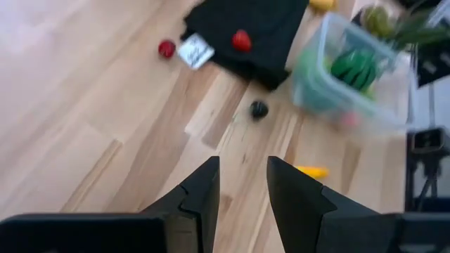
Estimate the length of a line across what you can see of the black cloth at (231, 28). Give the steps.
Actual size ≈ 16.3 cm
Edge pixels: (186, 16), (290, 45)
Size in the image = √((290 − 186)² + (45 − 16)²) = 108 px
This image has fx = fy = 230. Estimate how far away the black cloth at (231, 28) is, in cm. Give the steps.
Depth = focal length × actual size / size in the image = 230 × 16.3 / 108 = 34.7 cm
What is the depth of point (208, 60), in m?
0.310
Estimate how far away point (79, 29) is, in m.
0.257
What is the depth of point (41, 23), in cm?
24.4
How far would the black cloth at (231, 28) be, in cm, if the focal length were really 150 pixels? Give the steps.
Depth = focal length × actual size / size in the image = 150 × 16.3 / 108 = 22.6 cm
